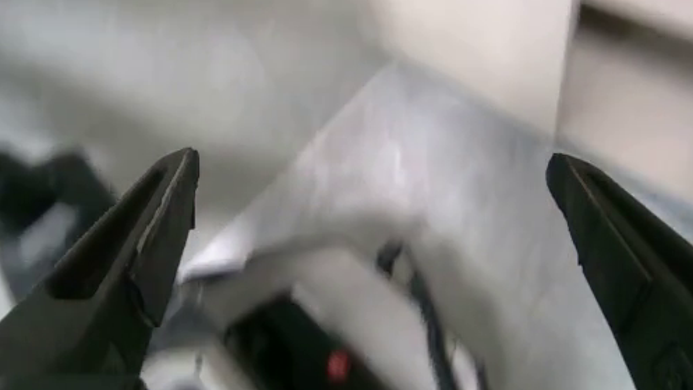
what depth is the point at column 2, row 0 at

It's 18.8 in away.

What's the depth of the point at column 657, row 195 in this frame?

The point at column 657, row 195 sits about 19.9 in away.

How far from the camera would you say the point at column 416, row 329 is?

About 25.9 in from the camera.

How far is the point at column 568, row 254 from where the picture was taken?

Approximately 28.5 in.

